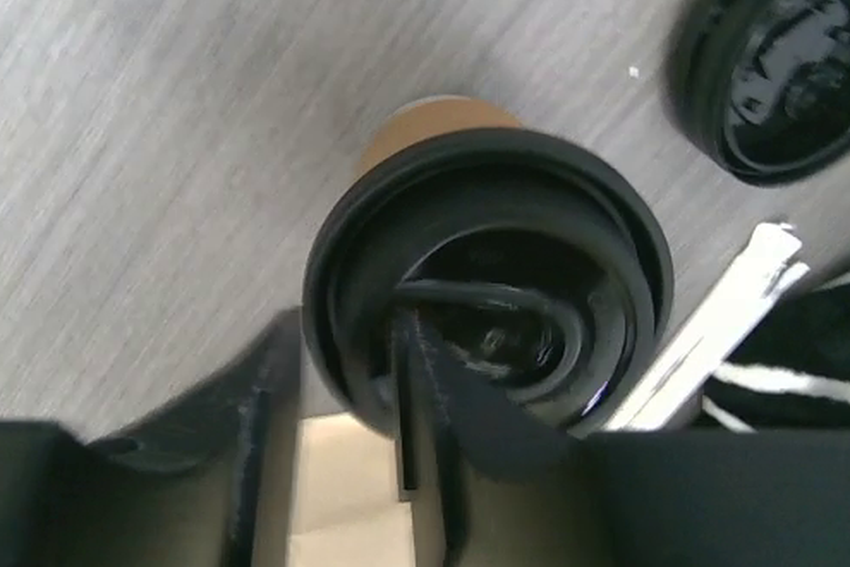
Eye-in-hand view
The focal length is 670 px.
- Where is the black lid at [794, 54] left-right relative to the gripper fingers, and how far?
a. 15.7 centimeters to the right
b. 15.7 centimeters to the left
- a
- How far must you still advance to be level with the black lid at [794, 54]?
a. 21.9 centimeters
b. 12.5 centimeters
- b
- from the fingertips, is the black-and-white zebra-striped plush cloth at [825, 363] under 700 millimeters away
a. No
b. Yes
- b
